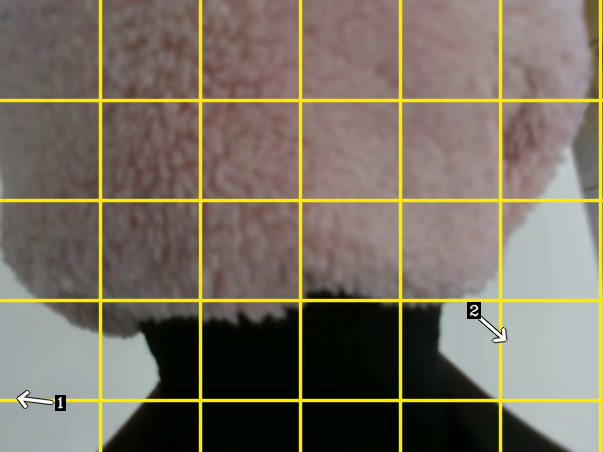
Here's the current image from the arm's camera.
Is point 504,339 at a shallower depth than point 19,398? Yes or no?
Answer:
No
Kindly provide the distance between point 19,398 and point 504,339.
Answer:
29.8 cm
